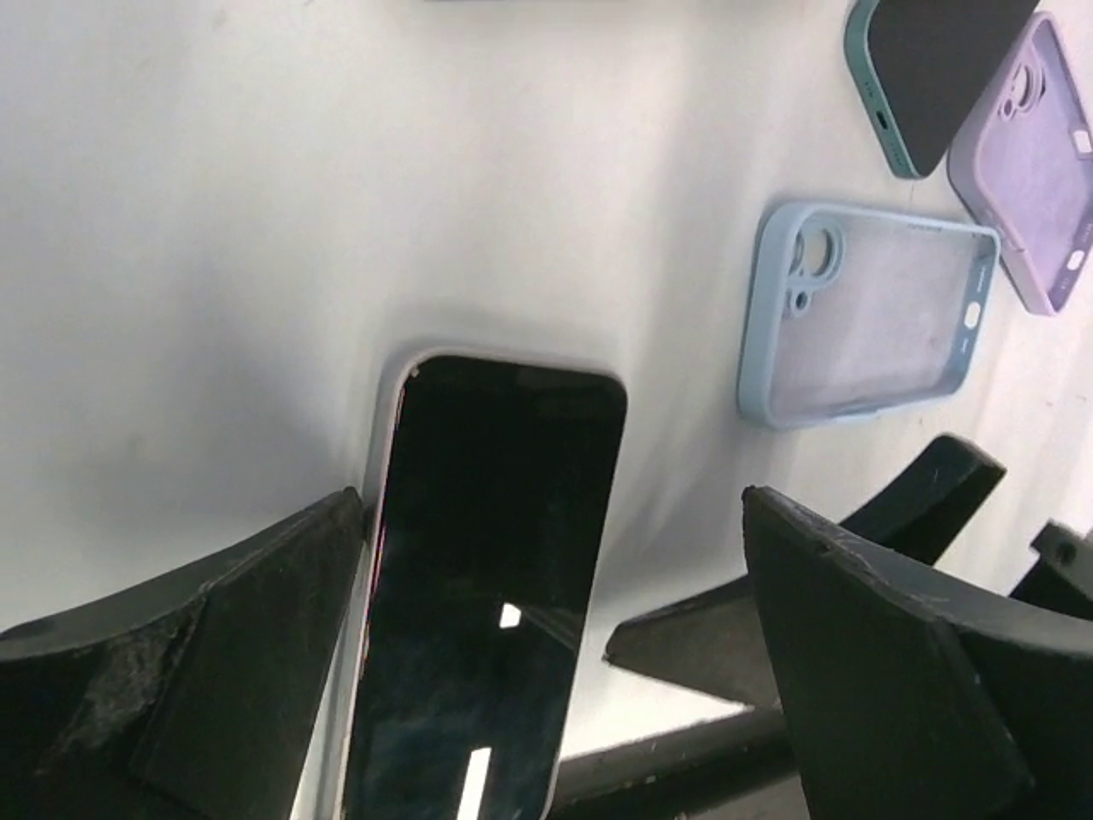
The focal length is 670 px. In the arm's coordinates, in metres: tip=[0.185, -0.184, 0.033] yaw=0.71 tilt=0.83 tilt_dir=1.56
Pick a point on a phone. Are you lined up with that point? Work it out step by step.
Phone: pixel (487, 564)
Spot straight below the gripper: (501, 464)
Offset right in the image ≈ -0.004 m
Offset up in the image ≈ -0.025 m
Image right, in the arm's axes = (cos(yaw), sin(yaw)) = (cos(0.71), sin(0.71)) = (0.758, 0.652)
Image up, in the arm's axes = (-sin(yaw), cos(yaw)) = (-0.652, 0.758)
Move = offset right × image right + offset up × image up = -0.004 × (0.758, 0.652) + (-0.025) × (-0.652, 0.758) = (0.013, -0.022) m
Goal = tip + move = (0.185, -0.184) + (0.013, -0.022) = (0.198, -0.206) m
Length of the move = √(0.013² + (-0.022)²) = 0.026 m
Lined up (within 0.02 m)? 0.026 ≥ 0.02, so no
